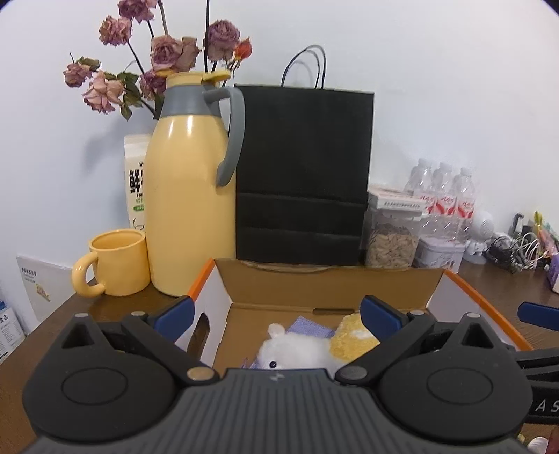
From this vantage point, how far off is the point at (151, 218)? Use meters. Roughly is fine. Around 0.33 m.
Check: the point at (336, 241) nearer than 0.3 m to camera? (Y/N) N
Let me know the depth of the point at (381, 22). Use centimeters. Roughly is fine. Its depth is about 42 cm.
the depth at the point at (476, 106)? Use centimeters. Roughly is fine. 47 cm.
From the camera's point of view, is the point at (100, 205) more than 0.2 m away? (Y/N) Y
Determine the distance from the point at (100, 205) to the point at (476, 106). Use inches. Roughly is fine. About 41 in.
